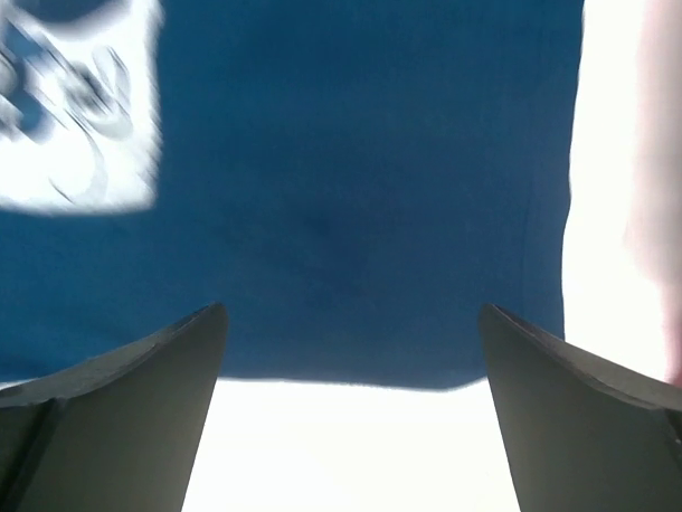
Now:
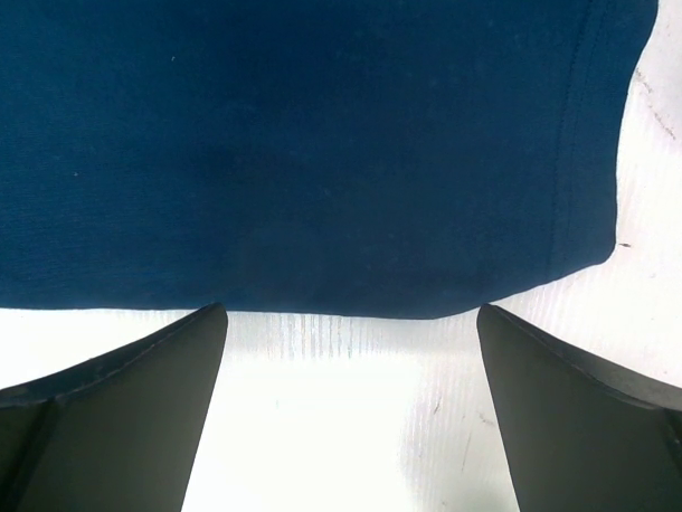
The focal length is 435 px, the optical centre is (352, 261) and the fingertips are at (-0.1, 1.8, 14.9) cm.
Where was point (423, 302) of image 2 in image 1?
[431, 366]
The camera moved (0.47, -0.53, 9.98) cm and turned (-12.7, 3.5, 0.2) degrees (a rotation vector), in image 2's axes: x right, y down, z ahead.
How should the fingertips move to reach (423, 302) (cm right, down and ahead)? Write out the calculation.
In image 1: (431, 366)
Lens distortion: too large to triangulate
Depth ≈ 20.3 cm
Right of the camera = (x - centre x) × depth / focal length = (423 - 352) × 20.3 / 435 = 3.3 cm
Down from the camera = (y - centre y) × depth / focal length = (302 - 261) × 20.3 / 435 = 1.9 cm
Offset = (right, down, depth) - fingertips = (3.3, 1.9, 20.3) - (-0.1, 1.8, 14.9) = (3.4, 0.1, 5.4) cm
Between the fingers? no
